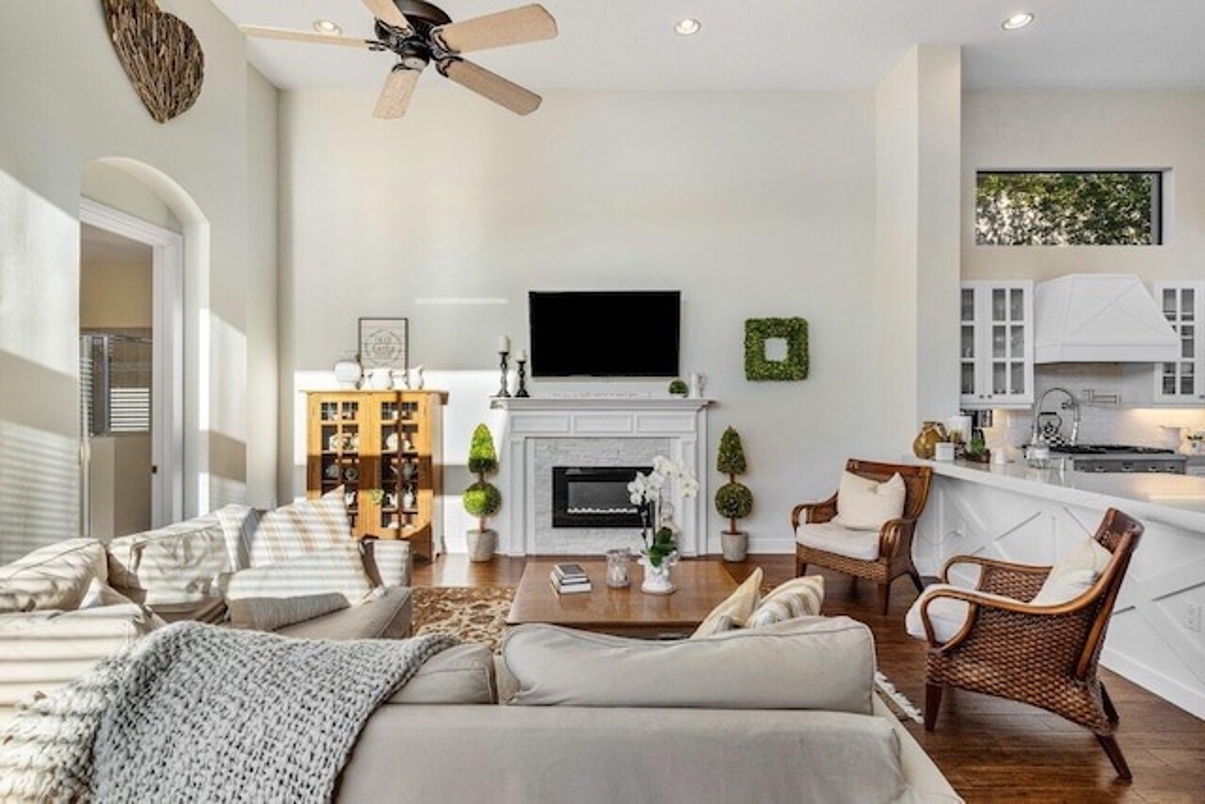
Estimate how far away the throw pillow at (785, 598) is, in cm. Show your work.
Endpoints: (751, 614), (824, 598)
True size ≈ 20.0 cm
Size in pixels = sqrt((824 - 751)^2 + (614 - 598)^2) = 75 px
Focal length ≈ 630 px
Distance = focal length * true size / size in pixels = 630 * 20.0 / 75 = 168.0 cm
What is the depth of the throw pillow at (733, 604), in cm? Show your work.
Endpoints: (692, 637), (762, 570)
True size ≈ 28.2 cm
Size in pixels = sqrt((762 - 692)^2 + (637 - 570)^2) = 97 px
Distance = focal length * true size / size in pixels = 630 * 28.2 / 97 = 183.2 cm
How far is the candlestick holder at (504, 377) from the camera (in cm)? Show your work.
Endpoints: (503, 351), (503, 398)
True size ≈ 38.9 cm
Size in pixels = 398 - 351 = 47 px
Distance = focal length * true size / size in pixels = 630 * 38.9 / 47 = 521.4 cm
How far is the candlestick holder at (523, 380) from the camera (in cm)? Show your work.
Endpoints: (519, 358), (522, 398)
True size ≈ 32.8 cm
Size in pixels = sqrt((522 - 519)^2 + (398 - 358)^2) = 40 px
Distance = focal length * true size / size in pixels = 630 * 32.8 / 40 = 516.6 cm
